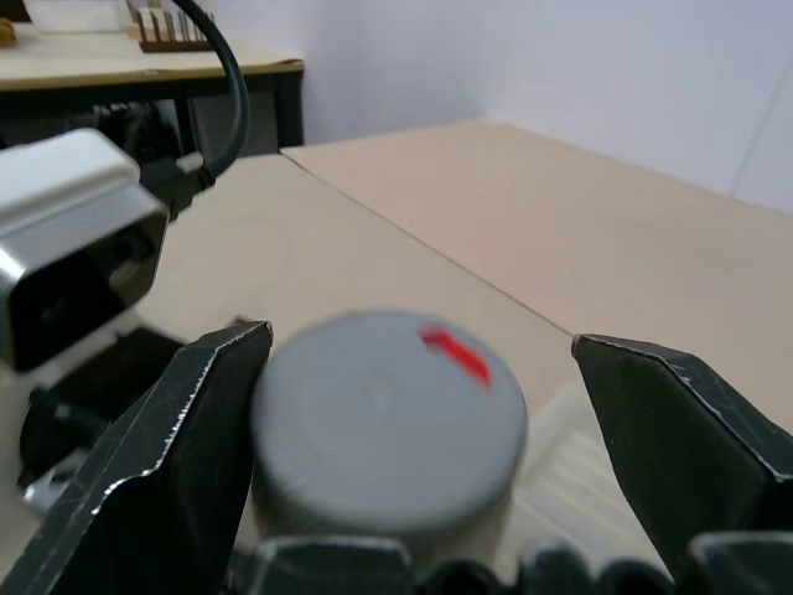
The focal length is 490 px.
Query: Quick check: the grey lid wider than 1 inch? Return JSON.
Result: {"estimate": true}
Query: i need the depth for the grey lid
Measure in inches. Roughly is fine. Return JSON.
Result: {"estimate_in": 3}
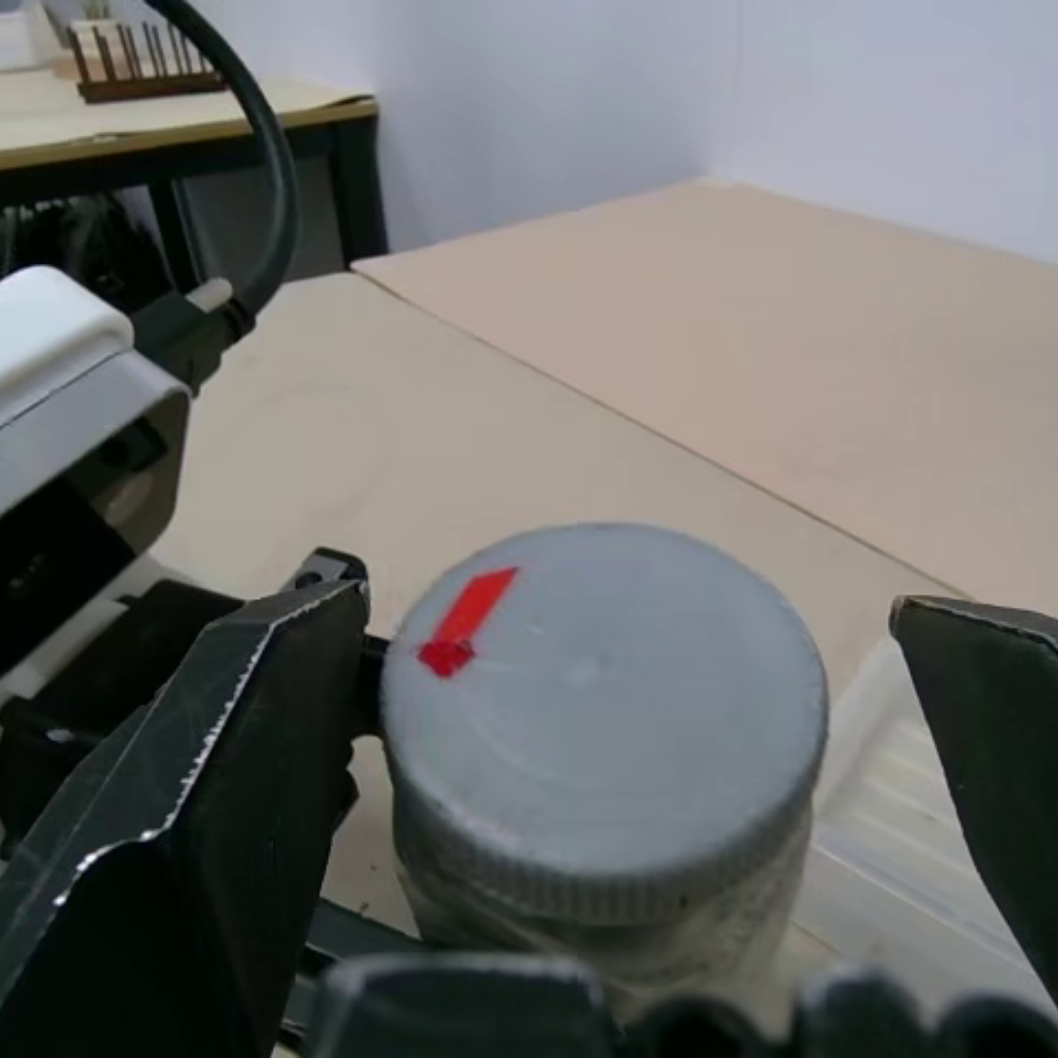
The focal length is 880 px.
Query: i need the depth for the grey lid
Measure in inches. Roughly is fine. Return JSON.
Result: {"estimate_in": 3}
